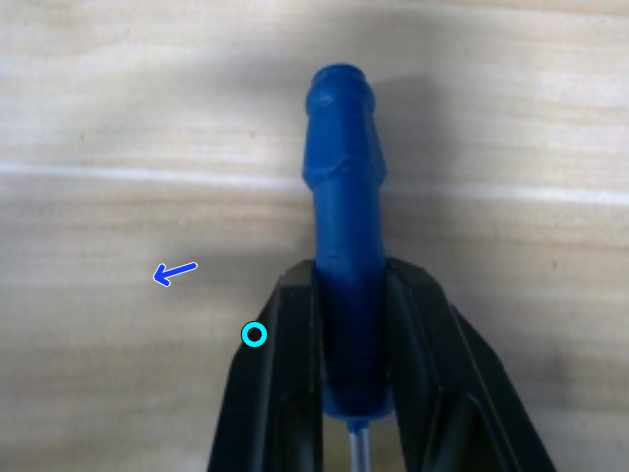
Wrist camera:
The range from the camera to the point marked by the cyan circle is 7.0 centimeters.
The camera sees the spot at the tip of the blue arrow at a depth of 10.9 centimeters.
